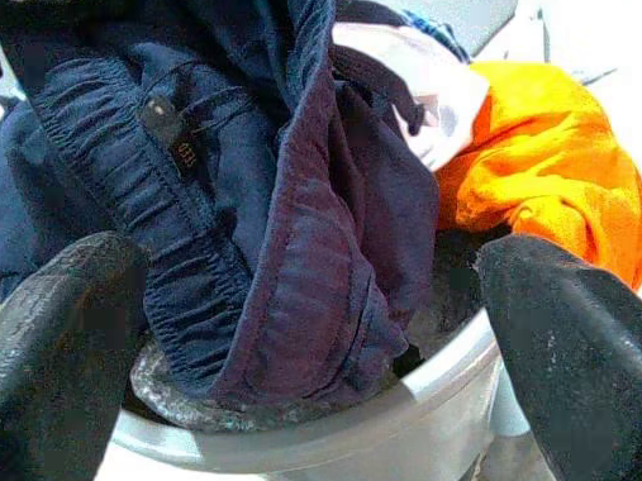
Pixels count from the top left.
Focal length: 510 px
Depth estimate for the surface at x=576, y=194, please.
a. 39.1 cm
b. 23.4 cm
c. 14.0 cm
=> b
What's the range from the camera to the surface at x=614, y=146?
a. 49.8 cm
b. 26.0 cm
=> b
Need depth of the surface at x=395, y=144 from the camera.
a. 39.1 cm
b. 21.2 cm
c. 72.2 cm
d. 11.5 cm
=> b
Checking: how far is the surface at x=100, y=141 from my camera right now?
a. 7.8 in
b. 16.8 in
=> a
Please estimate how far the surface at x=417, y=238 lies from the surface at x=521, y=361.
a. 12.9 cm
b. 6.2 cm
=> a
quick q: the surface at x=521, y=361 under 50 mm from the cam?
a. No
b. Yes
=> a
